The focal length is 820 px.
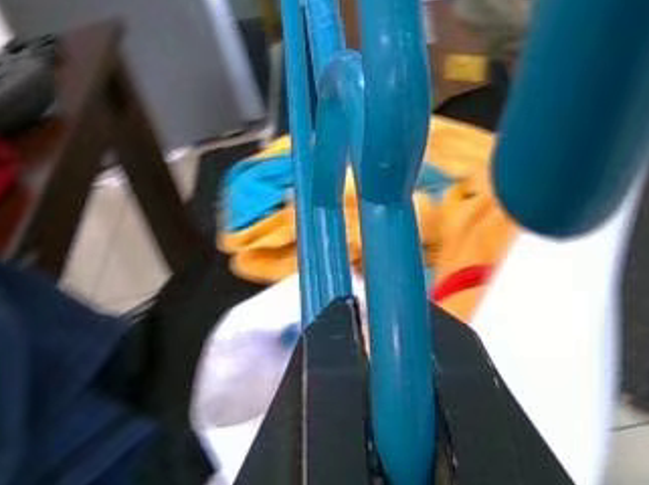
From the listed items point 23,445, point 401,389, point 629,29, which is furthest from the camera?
point 23,445

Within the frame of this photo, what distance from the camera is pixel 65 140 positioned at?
56.0 centimetres

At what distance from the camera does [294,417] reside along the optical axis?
0.257 ft

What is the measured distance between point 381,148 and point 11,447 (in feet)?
0.891

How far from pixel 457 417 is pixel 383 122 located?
0.029 metres

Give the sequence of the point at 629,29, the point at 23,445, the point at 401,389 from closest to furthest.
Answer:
the point at 629,29, the point at 401,389, the point at 23,445

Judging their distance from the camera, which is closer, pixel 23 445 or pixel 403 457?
pixel 403 457

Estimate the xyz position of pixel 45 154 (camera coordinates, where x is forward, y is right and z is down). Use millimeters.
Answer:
(543, -187, -59)

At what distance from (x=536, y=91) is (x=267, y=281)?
16.62 inches

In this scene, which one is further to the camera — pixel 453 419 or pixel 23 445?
pixel 23 445

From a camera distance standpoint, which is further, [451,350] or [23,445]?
[23,445]

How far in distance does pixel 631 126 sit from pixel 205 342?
397mm

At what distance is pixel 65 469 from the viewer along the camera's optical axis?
1.109 feet

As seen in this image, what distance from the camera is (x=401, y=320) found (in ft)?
0.260

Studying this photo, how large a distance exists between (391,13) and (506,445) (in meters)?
0.042

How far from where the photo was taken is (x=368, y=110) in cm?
8.0

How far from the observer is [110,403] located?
1.213 ft

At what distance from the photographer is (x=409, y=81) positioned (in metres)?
0.079

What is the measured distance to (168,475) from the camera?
1.259ft

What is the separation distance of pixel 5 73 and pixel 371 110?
61.1 centimetres

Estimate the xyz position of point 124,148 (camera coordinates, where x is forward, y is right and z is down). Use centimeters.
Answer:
(74.0, -18.2, -8.6)

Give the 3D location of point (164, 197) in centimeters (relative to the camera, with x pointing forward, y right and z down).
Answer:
(78.1, -15.3, -4.4)

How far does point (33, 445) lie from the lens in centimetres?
32.9
